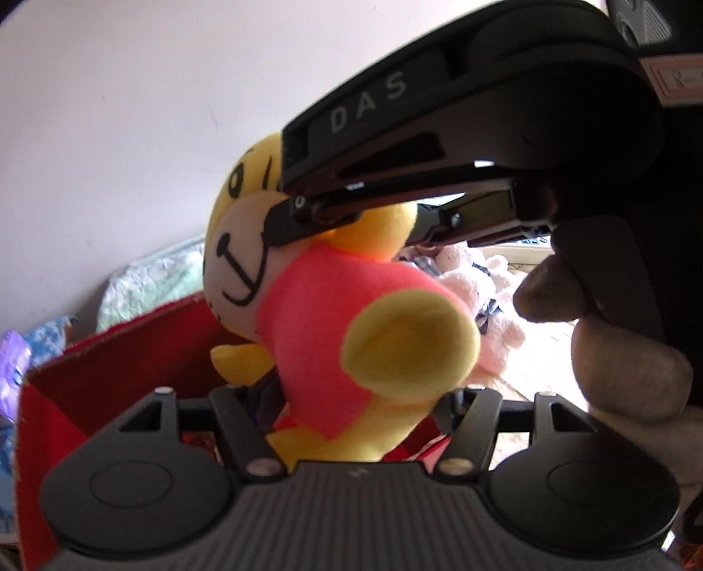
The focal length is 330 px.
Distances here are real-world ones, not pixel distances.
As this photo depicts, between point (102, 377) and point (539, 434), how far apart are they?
344 mm

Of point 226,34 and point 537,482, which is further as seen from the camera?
point 226,34

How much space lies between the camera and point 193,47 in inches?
15.10

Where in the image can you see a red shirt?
[334, 316]

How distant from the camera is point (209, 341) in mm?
293

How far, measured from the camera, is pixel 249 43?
43.2cm

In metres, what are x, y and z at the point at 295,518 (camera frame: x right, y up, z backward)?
(-0.011, -0.039, -0.045)

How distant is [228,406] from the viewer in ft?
0.28

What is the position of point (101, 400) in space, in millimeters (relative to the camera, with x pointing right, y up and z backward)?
(-268, -111, -243)

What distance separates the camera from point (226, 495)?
0.05 meters

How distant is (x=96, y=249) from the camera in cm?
47.6

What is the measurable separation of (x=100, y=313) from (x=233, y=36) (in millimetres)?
533

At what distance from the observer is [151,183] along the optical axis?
485 millimetres

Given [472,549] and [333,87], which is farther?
[333,87]

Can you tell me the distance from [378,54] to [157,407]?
72.9 cm

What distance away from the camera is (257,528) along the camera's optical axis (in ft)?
0.14

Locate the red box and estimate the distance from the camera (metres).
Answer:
(110,378), 0.241 metres

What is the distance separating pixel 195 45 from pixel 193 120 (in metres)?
0.14

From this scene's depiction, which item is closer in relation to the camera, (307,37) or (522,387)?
(522,387)
